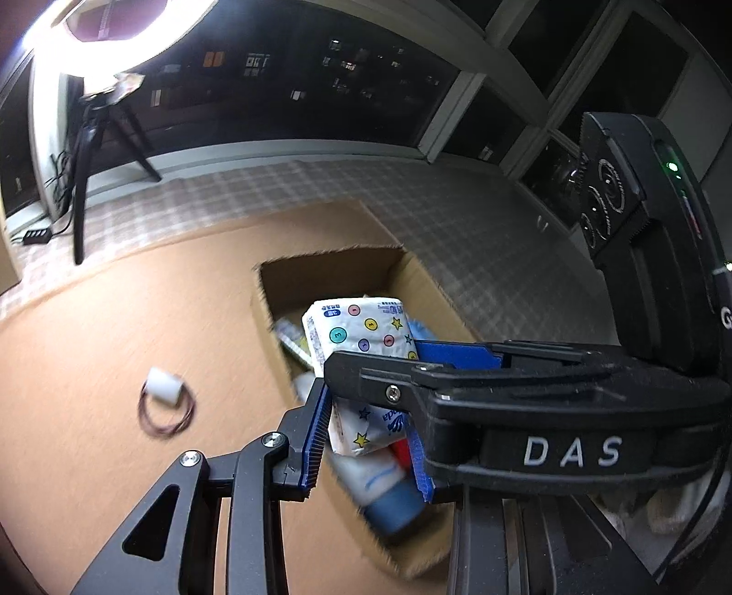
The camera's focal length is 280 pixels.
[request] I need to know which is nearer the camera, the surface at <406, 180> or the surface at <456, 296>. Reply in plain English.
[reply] For the surface at <406, 180> versus the surface at <456, 296>, closer to the camera is the surface at <456, 296>.
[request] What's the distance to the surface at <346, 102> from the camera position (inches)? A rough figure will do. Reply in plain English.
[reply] Seen from the camera, the surface at <346, 102> lies at a depth of 19 in.
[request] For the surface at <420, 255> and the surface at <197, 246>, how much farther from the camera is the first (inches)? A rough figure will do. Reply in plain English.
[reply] The depth gap between the surface at <197, 246> and the farther surface at <420, 255> is 6 in.
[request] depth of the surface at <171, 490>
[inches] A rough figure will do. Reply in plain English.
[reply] Relative to the camera, the surface at <171, 490> sits at a depth of 2 in.
